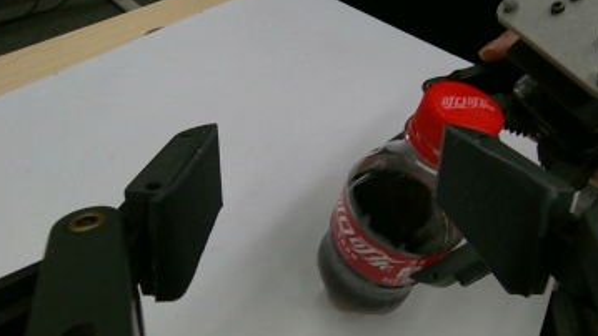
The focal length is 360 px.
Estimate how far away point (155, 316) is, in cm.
23.9
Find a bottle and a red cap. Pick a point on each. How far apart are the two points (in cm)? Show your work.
Bottle: at (392, 233), depth ≈ 17.3 cm
Red cap: at (455, 105), depth ≈ 16.7 cm
Gap across the image ≈ 6.7 cm
Depth gap = 17.3 - 16.7 = 0.6 cm
Total distance = √(gap across the image² + depth gap²) = √(6.7² + 0.6²) = 6.7 cm
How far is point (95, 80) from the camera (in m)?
0.374
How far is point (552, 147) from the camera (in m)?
0.168
